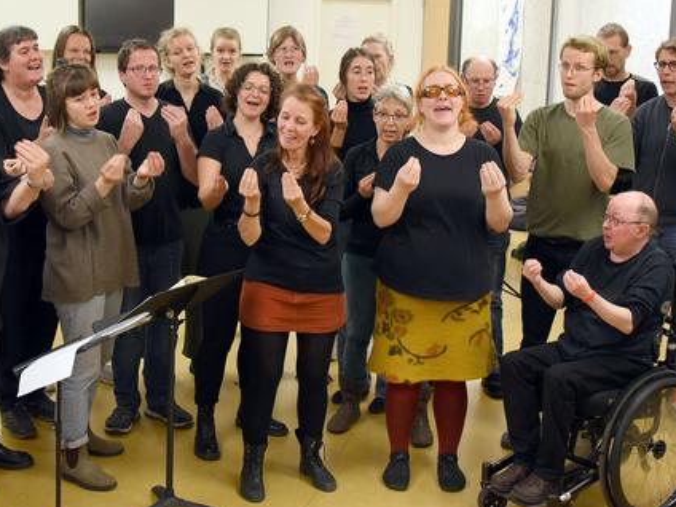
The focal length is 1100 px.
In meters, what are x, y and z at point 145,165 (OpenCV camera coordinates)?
(-0.63, -0.29, 3.62)

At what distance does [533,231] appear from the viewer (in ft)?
14.0

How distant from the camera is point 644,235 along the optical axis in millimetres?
3593

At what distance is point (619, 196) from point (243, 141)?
51.0 inches

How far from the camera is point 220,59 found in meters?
4.91

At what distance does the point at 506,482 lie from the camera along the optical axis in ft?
11.9

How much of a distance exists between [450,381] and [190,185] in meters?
1.26

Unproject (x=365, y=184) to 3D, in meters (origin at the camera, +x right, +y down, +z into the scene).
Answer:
(0.10, -0.25, 4.03)

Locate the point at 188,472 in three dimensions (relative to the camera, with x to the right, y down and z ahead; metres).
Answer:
(-0.54, 0.79, 3.96)

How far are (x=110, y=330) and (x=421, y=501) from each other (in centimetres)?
134

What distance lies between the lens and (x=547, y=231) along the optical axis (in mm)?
4223

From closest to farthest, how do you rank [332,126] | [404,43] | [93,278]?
[93,278] → [332,126] → [404,43]

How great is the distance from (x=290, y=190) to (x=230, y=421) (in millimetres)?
1371

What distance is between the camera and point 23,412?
4.22 m

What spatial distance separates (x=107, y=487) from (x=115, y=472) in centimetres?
16

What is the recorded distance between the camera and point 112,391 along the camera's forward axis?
4770 mm

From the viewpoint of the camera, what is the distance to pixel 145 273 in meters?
4.13

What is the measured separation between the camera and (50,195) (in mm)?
3528

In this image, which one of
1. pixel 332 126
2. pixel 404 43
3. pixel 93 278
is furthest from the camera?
pixel 404 43

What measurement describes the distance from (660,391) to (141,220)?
1917 millimetres

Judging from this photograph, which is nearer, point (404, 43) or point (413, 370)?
point (413, 370)

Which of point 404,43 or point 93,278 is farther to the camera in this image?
point 404,43

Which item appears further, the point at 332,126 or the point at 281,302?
the point at 332,126
